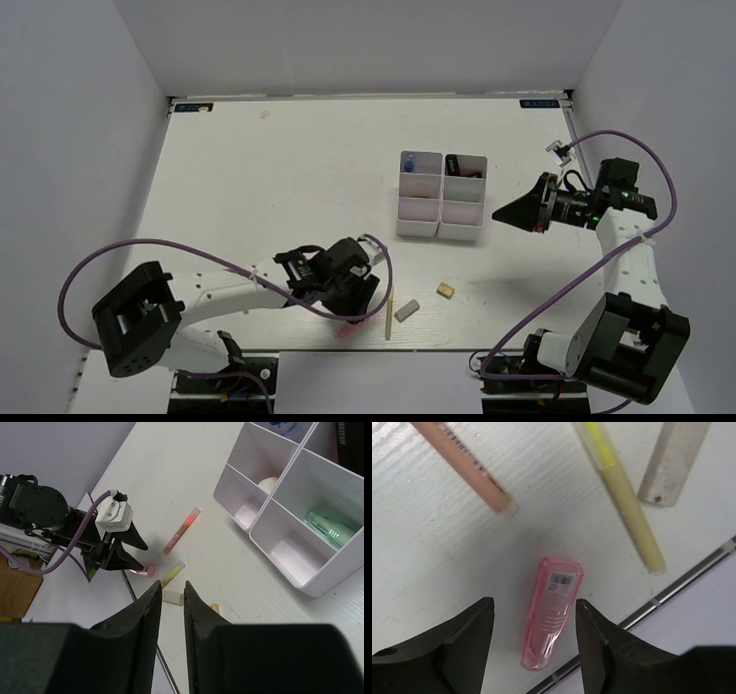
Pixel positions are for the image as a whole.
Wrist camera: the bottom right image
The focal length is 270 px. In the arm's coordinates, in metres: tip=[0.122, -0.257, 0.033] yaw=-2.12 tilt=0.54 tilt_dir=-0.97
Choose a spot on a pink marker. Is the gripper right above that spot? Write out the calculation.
Pink marker: pixel (552, 613)
Going straight down, the gripper lands at: (526, 586)
Error right in the picture ~ 0.013 m
Error up in the picture ~ -0.013 m
Picture right, in the arm's axes = (cos(yaw), sin(yaw)) = (cos(-2.12), sin(-2.12)) = (-0.522, -0.853)
Picture up, in the arm's axes = (-sin(yaw), cos(yaw)) = (0.853, -0.522)
Move = error right * picture right + error up * picture up = 0.013 * (-0.522, -0.853) + (-0.013) * (0.853, -0.522) = (-0.018, -0.004) m
Goal = tip + move = (0.122, -0.257) + (-0.018, -0.004) = (0.104, -0.261) m
Distance to move = sqrt((-0.018)**2 + (-0.004)**2) = 0.018 m
Lined up (within 0.02 m)? 0.018 < 0.02, so yes
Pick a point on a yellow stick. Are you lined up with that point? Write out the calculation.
Yellow stick: pixel (627, 510)
Going straight down, the gripper lands at: (526, 586)
Error right in the picture ~ 0.062 m
Error up in the picture ~ 0.046 m
Picture right, in the arm's axes = (cos(yaw), sin(yaw)) = (cos(-2.12), sin(-2.12)) = (-0.522, -0.853)
Picture up, in the arm's axes = (-sin(yaw), cos(yaw)) = (0.853, -0.522)
Move = error right * picture right + error up * picture up = 0.062 * (-0.522, -0.853) + 0.046 * (0.853, -0.522) = (0.007, -0.077) m
Goal = tip + move = (0.122, -0.257) + (0.007, -0.077) = (0.129, -0.334) m
Distance to move = sqrt(0.007**2 + (-0.077)**2) = 0.077 m
Lined up (within 0.02 m)? 0.077 >= 0.02, so no
